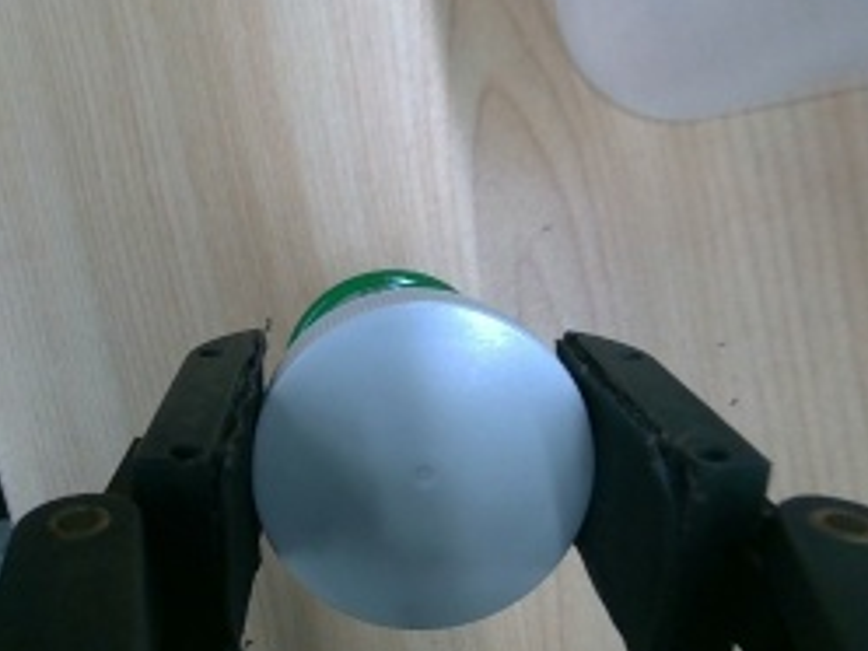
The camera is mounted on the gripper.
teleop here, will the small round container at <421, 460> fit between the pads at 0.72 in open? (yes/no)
No.
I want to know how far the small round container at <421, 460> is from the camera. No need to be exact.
About 9 cm.
